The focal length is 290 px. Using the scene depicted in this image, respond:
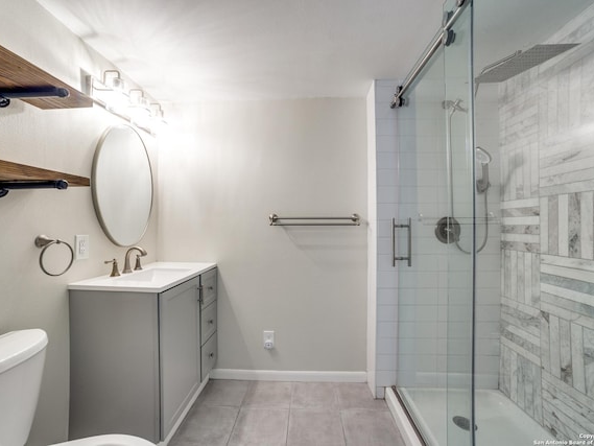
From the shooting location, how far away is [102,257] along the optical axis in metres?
1.59

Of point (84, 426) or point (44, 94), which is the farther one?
point (84, 426)

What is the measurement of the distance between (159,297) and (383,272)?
136cm

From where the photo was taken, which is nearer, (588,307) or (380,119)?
(588,307)

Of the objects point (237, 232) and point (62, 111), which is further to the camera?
point (237, 232)

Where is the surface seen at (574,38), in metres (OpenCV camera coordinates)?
(1.14, -0.76, 1.21)

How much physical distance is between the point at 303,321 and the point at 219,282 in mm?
694

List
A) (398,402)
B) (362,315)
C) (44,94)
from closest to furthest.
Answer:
1. (44,94)
2. (398,402)
3. (362,315)

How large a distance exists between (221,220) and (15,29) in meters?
1.40

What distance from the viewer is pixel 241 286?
2.15 m

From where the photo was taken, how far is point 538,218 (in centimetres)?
144

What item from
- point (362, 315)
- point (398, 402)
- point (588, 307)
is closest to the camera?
point (588, 307)

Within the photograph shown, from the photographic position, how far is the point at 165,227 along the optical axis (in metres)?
2.17

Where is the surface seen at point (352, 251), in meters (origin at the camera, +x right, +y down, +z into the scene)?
(0.41, 0.21, 2.13)

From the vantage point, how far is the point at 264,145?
2.15 metres

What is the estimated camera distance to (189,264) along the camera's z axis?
2068mm

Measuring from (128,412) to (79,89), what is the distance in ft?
5.30

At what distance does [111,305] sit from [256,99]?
1.65 meters

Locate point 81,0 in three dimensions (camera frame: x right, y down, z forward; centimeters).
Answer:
(-91, -94, 119)

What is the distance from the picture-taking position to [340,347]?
2.14m

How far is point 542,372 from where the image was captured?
145 centimetres

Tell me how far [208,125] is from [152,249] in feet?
3.35

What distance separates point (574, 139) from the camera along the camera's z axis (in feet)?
4.18
